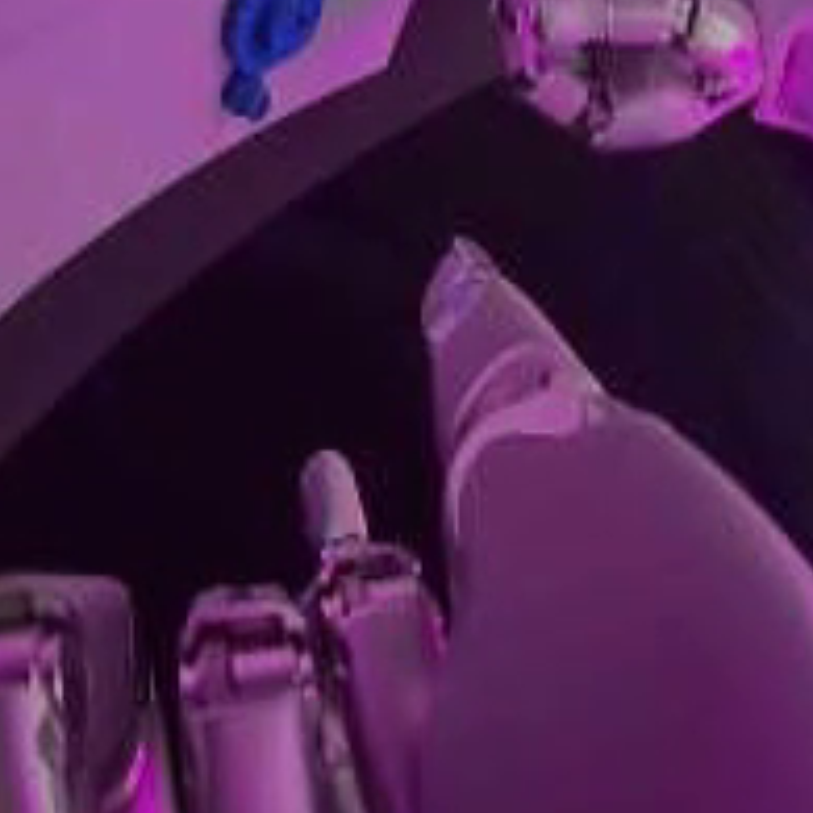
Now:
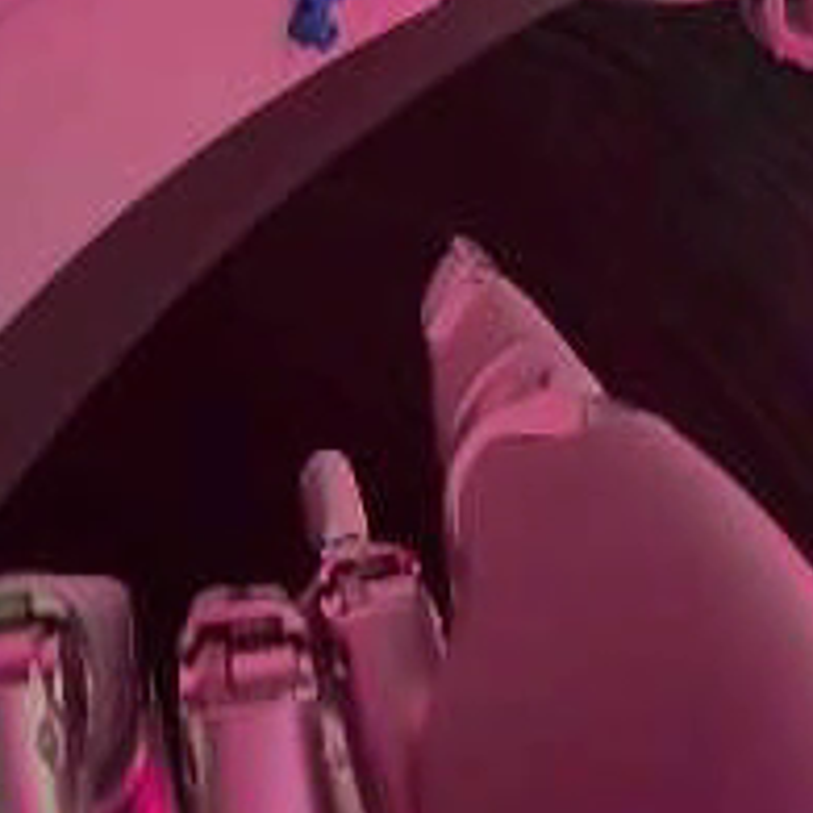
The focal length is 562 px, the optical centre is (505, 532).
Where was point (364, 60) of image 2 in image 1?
[300, 127]
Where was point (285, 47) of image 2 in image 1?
[217, 116]
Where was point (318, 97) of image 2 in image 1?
[251, 163]
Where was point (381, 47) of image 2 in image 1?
[317, 114]
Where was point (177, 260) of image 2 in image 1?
[104, 322]
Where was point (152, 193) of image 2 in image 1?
[77, 260]
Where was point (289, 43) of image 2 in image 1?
[221, 112]
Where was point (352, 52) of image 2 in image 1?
[286, 119]
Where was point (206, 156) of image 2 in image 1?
[133, 223]
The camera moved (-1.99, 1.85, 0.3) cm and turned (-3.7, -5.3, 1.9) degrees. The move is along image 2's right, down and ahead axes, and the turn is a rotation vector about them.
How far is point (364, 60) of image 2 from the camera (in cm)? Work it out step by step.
Same point in image 1: (300, 127)
Lens distortion: too large to triangulate
Depth by eye ~ 32.9 cm
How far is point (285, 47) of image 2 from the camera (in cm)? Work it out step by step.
Same point in image 1: (217, 116)
Lens distortion: too large to triangulate
Depth by eye ~ 24.1 cm
